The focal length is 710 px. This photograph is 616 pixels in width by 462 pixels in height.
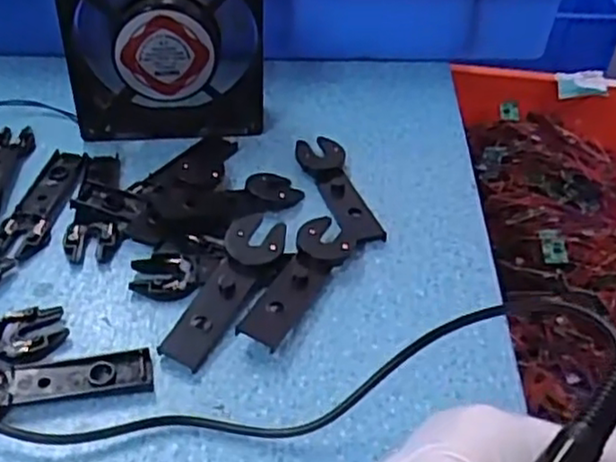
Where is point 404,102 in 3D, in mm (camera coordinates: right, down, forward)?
(67, -89, 495)

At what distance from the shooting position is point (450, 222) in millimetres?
404

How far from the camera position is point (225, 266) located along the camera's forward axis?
1.164 ft

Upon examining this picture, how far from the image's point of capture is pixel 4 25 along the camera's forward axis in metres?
0.510

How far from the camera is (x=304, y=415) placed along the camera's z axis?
309mm

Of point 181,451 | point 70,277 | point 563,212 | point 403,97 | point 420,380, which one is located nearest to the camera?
point 181,451

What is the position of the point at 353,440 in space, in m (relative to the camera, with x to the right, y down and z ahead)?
(0.019, 0.086, 0.302)

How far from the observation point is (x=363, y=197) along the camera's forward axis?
0.421m

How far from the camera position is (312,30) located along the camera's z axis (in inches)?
20.43

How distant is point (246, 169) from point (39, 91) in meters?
0.175

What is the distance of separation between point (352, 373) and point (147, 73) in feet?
0.727

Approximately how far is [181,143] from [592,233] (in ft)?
1.632

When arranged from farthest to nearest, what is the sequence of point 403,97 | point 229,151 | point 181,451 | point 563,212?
point 563,212 → point 403,97 → point 229,151 → point 181,451

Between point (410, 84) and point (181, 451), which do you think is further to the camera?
point (410, 84)

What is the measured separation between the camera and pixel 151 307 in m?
0.348

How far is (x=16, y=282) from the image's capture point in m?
0.357

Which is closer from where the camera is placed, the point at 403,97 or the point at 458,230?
the point at 458,230

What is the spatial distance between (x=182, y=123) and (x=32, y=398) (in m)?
0.211

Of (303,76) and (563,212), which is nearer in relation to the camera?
(303,76)

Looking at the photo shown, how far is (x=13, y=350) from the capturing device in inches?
12.57

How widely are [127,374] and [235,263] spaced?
0.076 metres

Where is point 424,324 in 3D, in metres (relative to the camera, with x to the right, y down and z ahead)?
(0.056, 0.045, 0.353)

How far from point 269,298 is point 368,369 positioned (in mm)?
57
